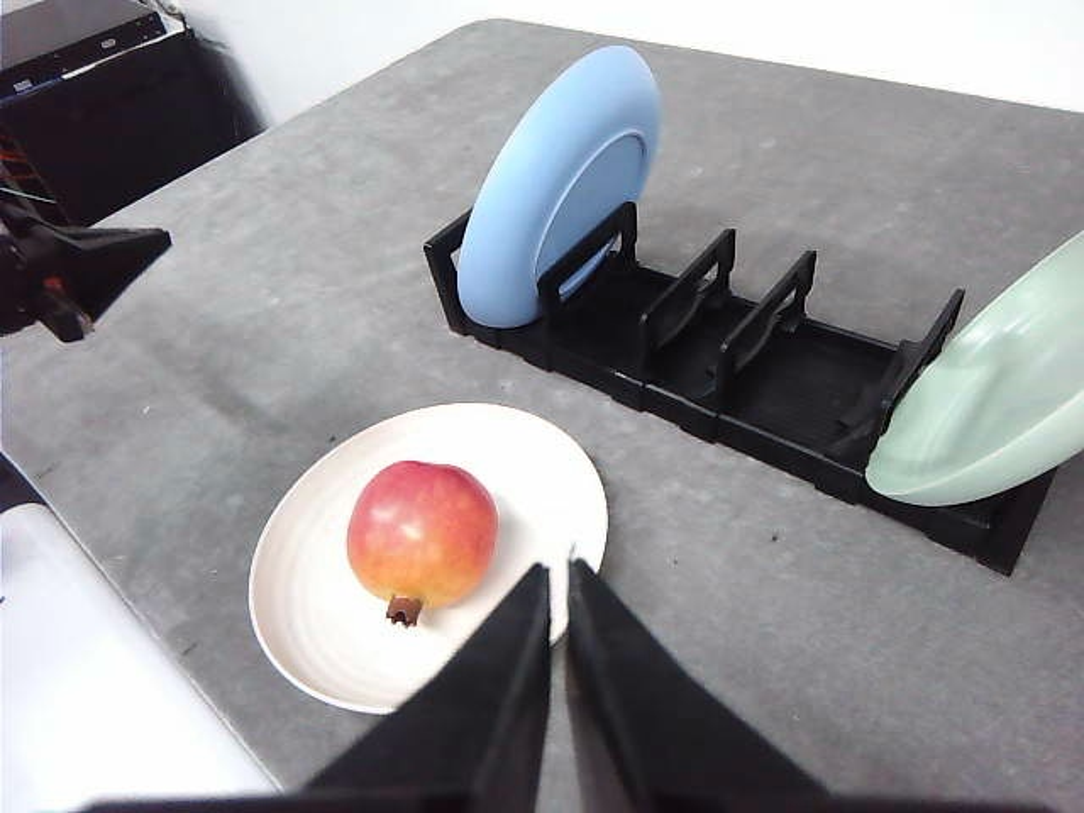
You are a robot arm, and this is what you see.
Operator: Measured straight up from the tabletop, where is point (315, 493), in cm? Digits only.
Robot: 1.7
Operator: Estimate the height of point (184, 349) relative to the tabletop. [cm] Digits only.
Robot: 0.0
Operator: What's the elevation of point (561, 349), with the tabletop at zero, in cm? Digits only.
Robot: 2.1
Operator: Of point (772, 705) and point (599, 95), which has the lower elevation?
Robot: point (772, 705)
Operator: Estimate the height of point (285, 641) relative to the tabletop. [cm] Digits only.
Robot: 1.7
